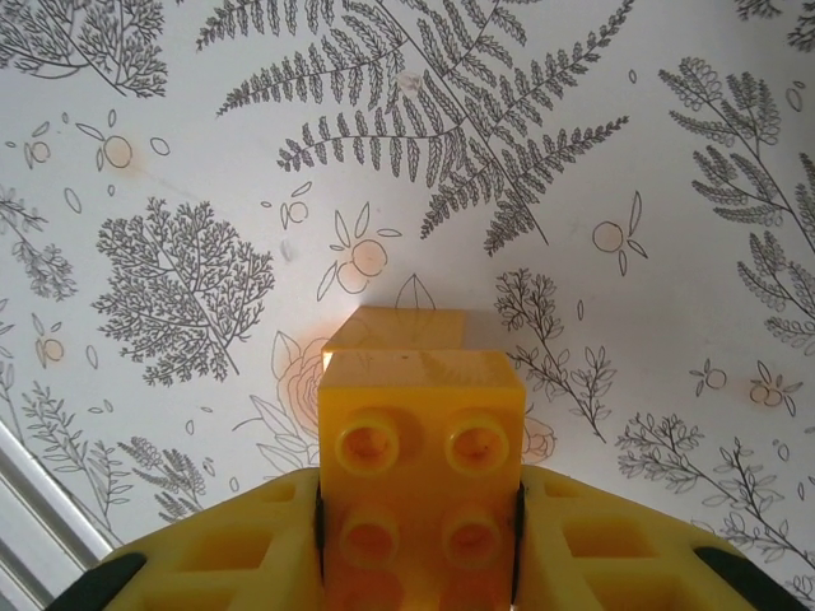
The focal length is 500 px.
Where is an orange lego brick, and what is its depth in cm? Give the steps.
Location: (423, 427)
Edges: (321, 480), (518, 480)
Apparent size = 518 - 321 = 197 px
Actual size ≈ 3.2 cm
Depth = focal length × actual size / apparent size = 500 × 3.2 / 197 = 8.1 cm
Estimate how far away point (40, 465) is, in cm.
17.9
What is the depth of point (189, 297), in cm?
15.6
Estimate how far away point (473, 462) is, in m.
0.079
